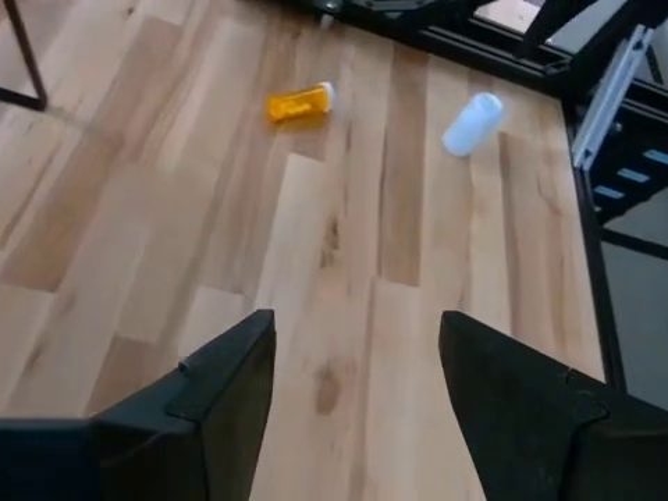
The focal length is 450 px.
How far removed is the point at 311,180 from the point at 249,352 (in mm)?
335

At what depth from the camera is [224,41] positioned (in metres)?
0.451

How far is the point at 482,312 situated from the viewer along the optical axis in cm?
39.6

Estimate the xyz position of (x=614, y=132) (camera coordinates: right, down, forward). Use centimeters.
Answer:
(36.7, -15.4, 59.3)

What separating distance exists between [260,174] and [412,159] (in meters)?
0.156

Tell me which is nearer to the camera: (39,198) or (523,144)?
(39,198)

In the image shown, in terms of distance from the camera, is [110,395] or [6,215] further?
[6,215]

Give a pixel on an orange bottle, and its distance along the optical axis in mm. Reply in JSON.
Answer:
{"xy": [299, 103], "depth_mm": 423}

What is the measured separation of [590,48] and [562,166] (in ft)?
0.456

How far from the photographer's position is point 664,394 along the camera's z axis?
56.95 inches

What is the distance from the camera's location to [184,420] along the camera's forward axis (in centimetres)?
5.7

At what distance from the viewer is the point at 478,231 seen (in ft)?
1.432

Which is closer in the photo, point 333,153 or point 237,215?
point 237,215

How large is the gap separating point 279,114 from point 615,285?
1.595m

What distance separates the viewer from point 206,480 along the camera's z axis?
60mm

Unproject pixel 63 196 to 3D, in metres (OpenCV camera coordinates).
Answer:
(-0.203, -0.040, 0.332)

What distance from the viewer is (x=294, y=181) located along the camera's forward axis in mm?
399

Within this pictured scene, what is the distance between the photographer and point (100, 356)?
0.960 ft
